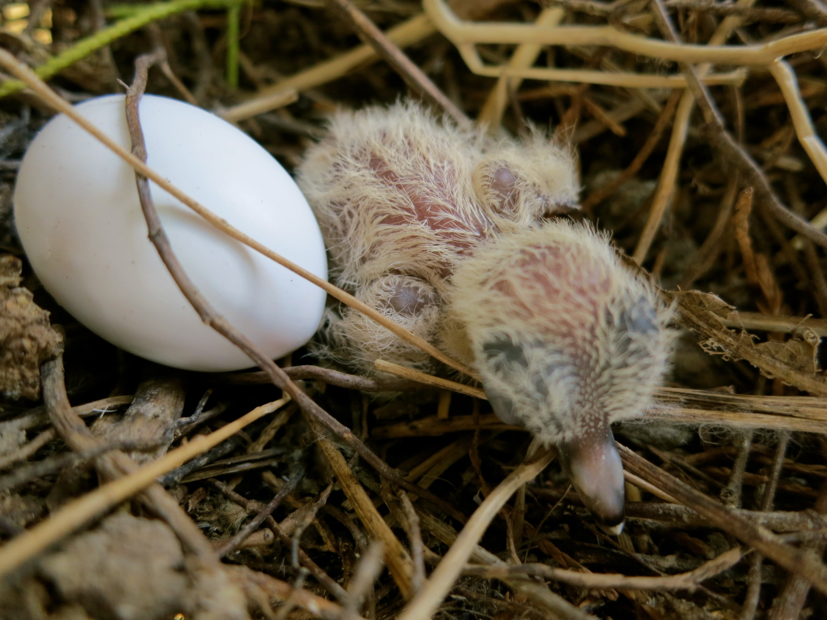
Check whether the width of the white egg at x=126, y=261 is under 0.4 inches. (Y/N)
N
